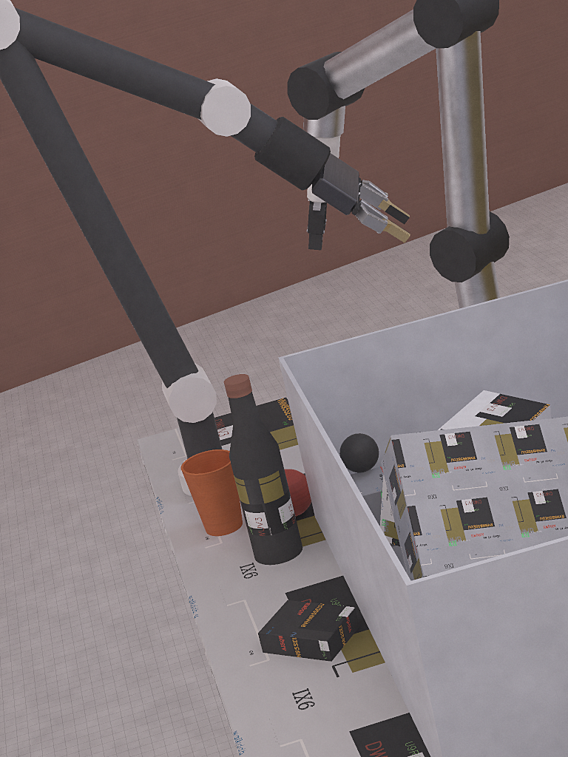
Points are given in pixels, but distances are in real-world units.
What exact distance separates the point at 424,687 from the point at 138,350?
3785 millimetres

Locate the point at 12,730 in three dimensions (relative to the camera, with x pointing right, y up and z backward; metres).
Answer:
(-0.550, -0.715, -3.019)

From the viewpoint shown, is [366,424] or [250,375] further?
[250,375]

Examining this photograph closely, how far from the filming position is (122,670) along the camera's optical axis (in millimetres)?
3142

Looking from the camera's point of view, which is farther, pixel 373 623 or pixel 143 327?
pixel 143 327

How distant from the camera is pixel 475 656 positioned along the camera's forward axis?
1270mm

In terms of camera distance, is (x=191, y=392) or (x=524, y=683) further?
(x=191, y=392)

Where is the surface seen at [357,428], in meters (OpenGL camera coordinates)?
(0.091, -0.062, -1.835)

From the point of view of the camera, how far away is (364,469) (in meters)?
1.77

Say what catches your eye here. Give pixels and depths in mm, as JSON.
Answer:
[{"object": "ball", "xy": [359, 452], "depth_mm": 1755}, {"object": "cup", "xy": [214, 491], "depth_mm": 1847}]

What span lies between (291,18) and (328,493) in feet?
12.04

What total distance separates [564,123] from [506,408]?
13.473 feet

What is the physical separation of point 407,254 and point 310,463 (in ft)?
12.03

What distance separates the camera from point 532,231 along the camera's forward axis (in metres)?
5.29

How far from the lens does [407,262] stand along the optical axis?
207.08 inches

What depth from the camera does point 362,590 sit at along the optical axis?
5.128ft

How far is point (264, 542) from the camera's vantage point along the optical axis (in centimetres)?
177.0

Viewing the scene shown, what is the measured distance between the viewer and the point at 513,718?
1.30m
